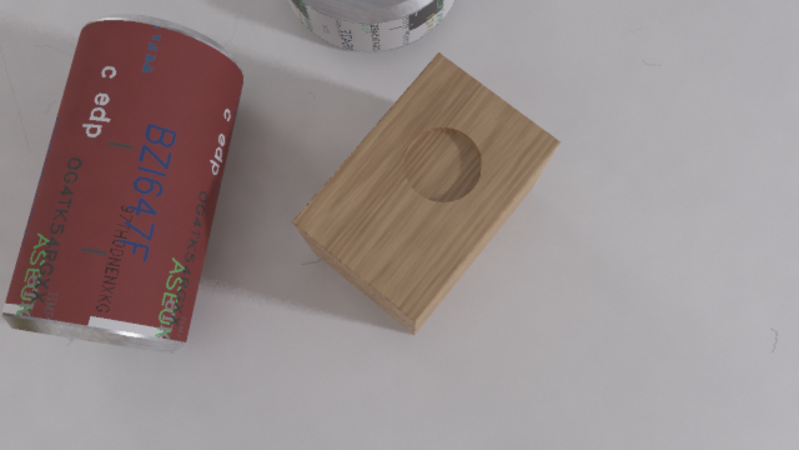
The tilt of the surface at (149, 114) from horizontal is 23 deg.
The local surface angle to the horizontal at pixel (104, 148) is 3 deg.
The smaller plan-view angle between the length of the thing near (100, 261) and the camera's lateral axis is 81 deg.
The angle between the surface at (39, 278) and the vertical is 71 deg.
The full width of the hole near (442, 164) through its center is 2.8 cm.
